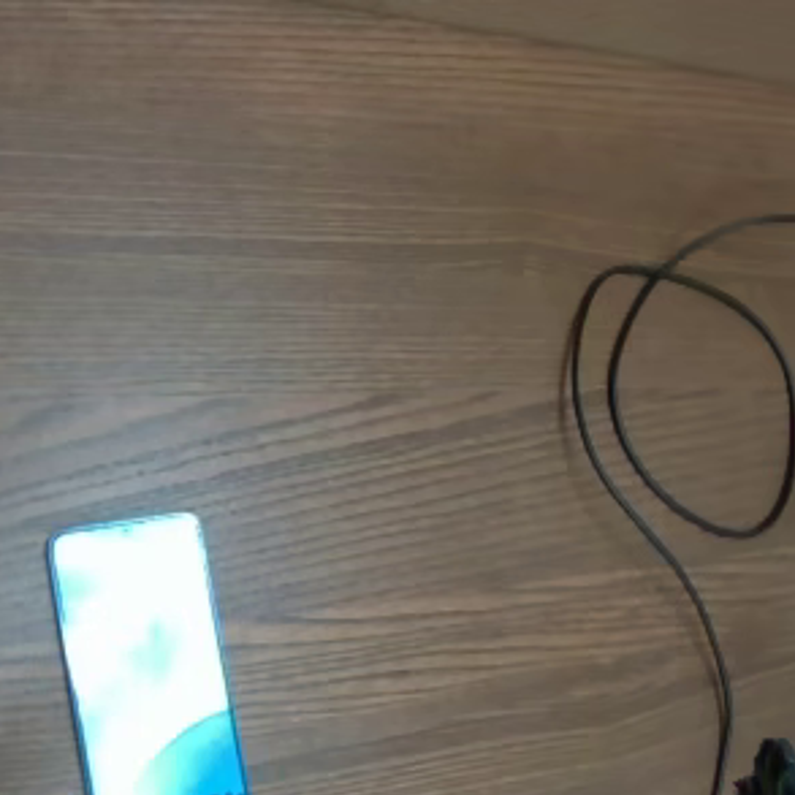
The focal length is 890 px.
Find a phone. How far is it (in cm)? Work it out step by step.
Pixel: (139, 622)
Opposite edges: (72, 699), (224, 672)
Apparent span = √((224 - 72)² + (699 - 672)²) = 154 px
Actual span ≈ 7.4 cm
Distance = focal length · actual span / apparent span = 890 · 7.4 / 154 = 42.8 cm
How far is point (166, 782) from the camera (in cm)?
42.2
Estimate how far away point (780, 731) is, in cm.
58.9
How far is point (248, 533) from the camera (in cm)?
46.9
